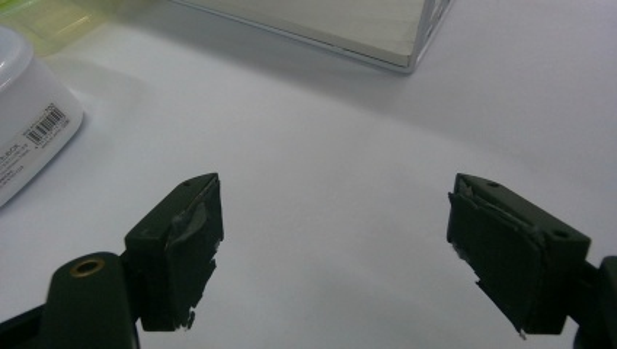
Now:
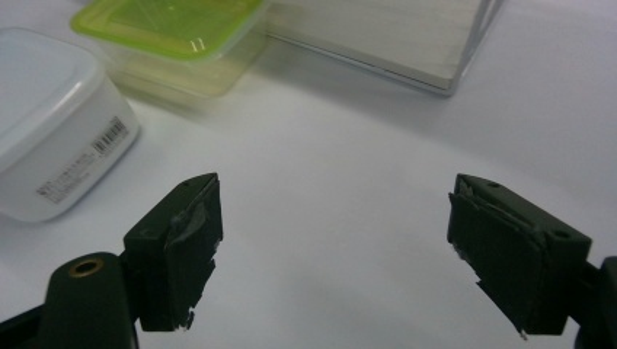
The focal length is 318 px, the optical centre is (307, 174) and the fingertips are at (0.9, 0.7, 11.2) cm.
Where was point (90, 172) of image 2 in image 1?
[25, 165]
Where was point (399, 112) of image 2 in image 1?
[358, 92]
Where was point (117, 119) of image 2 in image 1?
[53, 107]
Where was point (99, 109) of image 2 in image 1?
[30, 95]
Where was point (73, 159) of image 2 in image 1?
[3, 150]
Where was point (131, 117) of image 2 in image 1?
[72, 103]
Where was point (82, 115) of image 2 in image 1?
[6, 101]
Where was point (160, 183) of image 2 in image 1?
[111, 176]
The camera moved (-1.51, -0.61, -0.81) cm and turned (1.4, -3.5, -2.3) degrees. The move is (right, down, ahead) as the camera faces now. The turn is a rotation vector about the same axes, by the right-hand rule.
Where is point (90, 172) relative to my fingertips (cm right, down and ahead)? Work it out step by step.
In image 1: (25, 165)
Lens distortion: small
Corrected for the turn = (25, 165) rotated by (-1.4, 3.5, 2.3) degrees = (59, 163)
Parallax in x = 59 - 90 = -31 px
Pixels from centre = 59 - 307 = -248 px
Depth = (focal length · move right - pixels from centre · move ahead) / parallax = (318 · (-1.51) - (-248) · (-0.81)) / (-31) = (-480.18 - 200.88) / (-31) = -681.06 / (-31) = 22.0 cm
Right of the camera ≈ -15.2 cm
Down from the camera ≈ -0.1 cm
From the fingertips = (right, down, depth) - fingertips = (-15.2, -0.1, 22.0) - (0.9, 0.7, 11.2) = (-16.1, -0.8, 10.8) cm
If I closed now, would that point be between the fingertips? no
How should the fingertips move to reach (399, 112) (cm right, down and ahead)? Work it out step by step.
In image 1: (358, 92)
Lens distortion: small
Corrected for the turn = (358, 92) rotated by (-1.4, 3.5, 2.3) degrees = (381, 102)
Parallax in x = 381 - 399 = -18 px
Pixels from centre = 381 - 307 = 74 px
Depth = (focal length · move right - pixels from centre · move ahead) / parallax = (318 · (-1.51) - 74 · (-0.81)) / (-18) = (-480.18 - (-59.94)) / (-18) = -420.24 / (-18) = 23.3 cm
Right of the camera = (x - centre x) · depth / focal length = (399 - 307) · 23.3 / 318 = 6.7 cm
Down from the camera = (y - centre y) · depth / focal length = (112 - 174) · 23.3 / 318 = -4.5 cm
From the fingertips = (right, down, depth) - fingertips = (6.7, -4.5, 23.3) - (0.9, 0.7, 11.2) = (5.8, -5.2, 12.1) cm
If I closed now, would that point be between the fingertips? no
